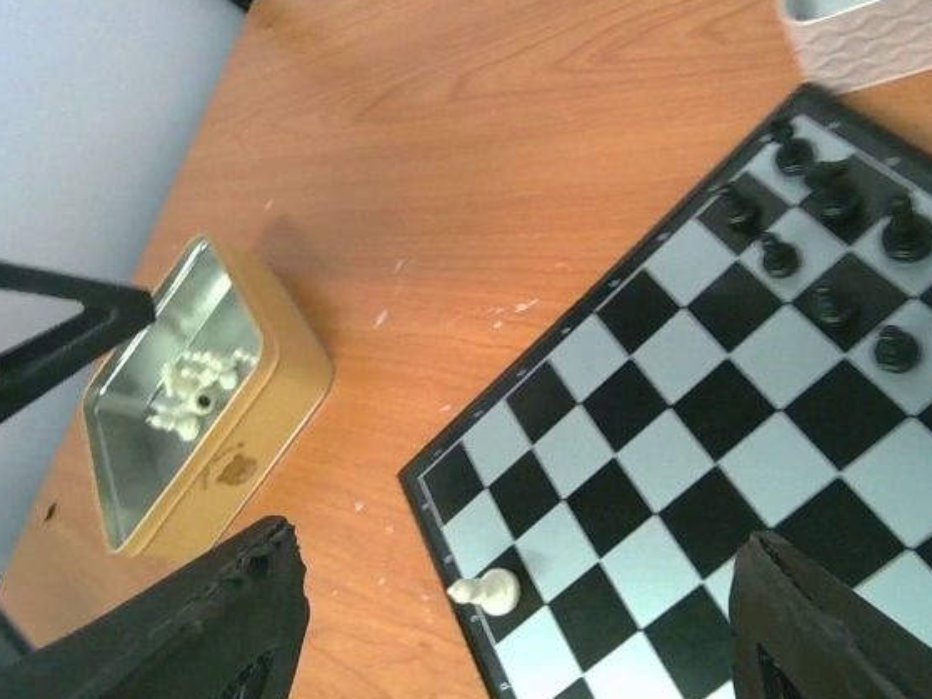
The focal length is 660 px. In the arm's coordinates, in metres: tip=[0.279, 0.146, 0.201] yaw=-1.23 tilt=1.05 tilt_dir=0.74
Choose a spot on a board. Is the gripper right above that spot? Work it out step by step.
Board: at (691, 414)
Where the gripper would land: (805, 599)
Error right in the image ≈ -0.033 m
Error up in the image ≈ 0.073 m
Image right, in the arm's axes = (cos(yaw), sin(yaw)) = (cos(-1.23), sin(-1.23)) = (0.334, -0.942)
Image up, in the arm's axes = (-sin(yaw), cos(yaw)) = (0.942, 0.334)
Move = error right × image right + error up × image up = -0.033 × (0.334, -0.942) + 0.073 × (0.942, 0.334) = (0.058, 0.055) m
Target = tip + move = (0.279, 0.146) + (0.058, 0.055) = (0.337, 0.201) m
Length of the move = √(0.058² + 0.055²) = 0.080 m
Lined up (within 0.02 m)? 0.080 ≥ 0.02, so no
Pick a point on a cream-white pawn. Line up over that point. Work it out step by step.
Cream-white pawn: at (494, 591)
Where the gripper would land: (805, 599)
Error right in the image ≈ -0.125 m
Error up in the image ≈ 0.006 m
Image right, in the arm's axes = (cos(yaw), sin(yaw)) = (cos(-1.23), sin(-1.23)) = (0.334, -0.942)
Image up, in the arm's axes = (-sin(yaw), cos(yaw)) = (0.942, 0.334)
Move = error right × image right + error up × image up = -0.125 × (0.334, -0.942) + 0.006 × (0.942, 0.334) = (-0.036, 0.120) m
Target = tip + move = (0.279, 0.146) + (-0.036, 0.120) = (0.243, 0.266) m
Length of the move = √((-0.036)² + 0.120²) = 0.125 m
Lined up already (within 0.02 m)? 0.125 ≥ 0.02, so no
